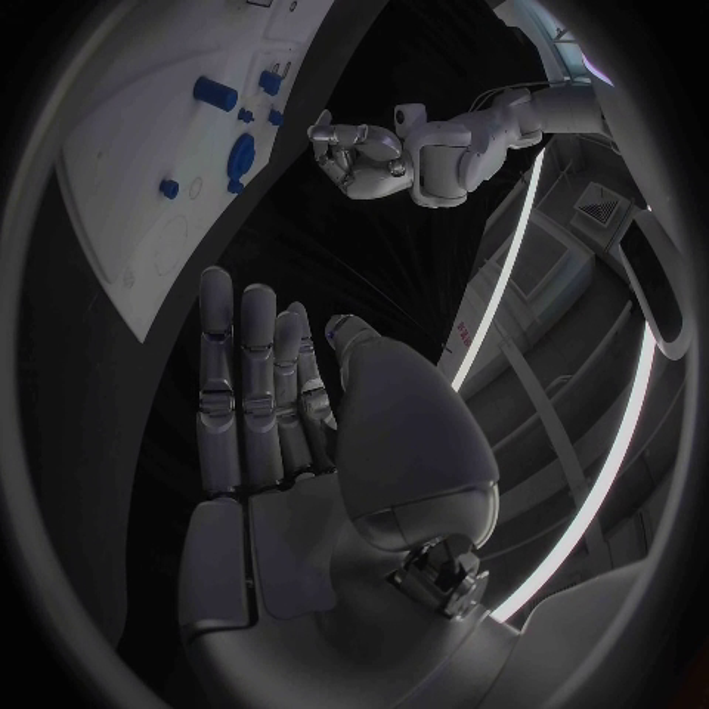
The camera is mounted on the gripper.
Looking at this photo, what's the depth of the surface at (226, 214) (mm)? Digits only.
293

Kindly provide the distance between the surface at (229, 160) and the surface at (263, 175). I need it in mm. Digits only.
201

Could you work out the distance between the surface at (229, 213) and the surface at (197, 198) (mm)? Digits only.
144

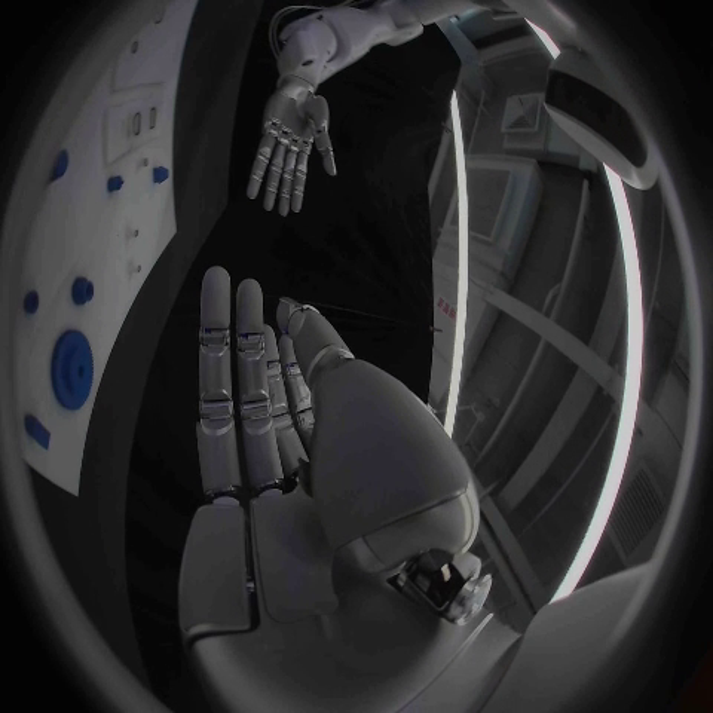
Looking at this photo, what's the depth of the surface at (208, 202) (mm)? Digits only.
372

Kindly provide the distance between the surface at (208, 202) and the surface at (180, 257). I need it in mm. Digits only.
172

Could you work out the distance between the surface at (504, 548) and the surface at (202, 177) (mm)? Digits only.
3077

